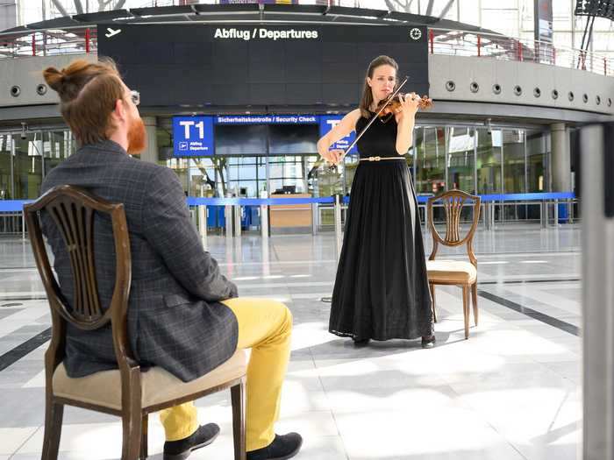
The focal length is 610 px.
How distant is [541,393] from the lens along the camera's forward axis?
268 centimetres

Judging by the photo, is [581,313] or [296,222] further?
[296,222]

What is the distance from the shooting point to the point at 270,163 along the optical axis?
16.9 meters

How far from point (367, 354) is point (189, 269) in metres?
2.12

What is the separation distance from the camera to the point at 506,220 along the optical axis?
19.9m

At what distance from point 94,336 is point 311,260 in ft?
23.9

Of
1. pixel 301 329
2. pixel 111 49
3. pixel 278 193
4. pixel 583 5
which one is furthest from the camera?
pixel 583 5

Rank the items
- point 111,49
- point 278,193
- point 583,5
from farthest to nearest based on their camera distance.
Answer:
point 583,5
point 278,193
point 111,49

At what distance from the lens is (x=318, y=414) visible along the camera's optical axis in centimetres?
249

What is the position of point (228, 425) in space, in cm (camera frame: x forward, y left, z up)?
(241, 31, -77)

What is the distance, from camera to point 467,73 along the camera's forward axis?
52.3 feet

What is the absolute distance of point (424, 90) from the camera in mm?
12242

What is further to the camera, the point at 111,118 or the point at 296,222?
the point at 296,222

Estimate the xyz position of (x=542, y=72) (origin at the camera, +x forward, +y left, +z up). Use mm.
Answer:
(16969, -6563, 4400)

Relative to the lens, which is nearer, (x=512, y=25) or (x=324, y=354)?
(x=324, y=354)

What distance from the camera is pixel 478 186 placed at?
19281 millimetres

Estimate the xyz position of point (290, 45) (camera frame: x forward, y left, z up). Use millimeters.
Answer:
(12023, 320, 3654)

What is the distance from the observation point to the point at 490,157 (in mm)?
19109

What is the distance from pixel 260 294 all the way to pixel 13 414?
3.11 metres

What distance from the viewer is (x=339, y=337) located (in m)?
3.90

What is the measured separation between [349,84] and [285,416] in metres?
10.6

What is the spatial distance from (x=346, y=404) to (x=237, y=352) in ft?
3.30

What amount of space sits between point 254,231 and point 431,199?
1382 centimetres
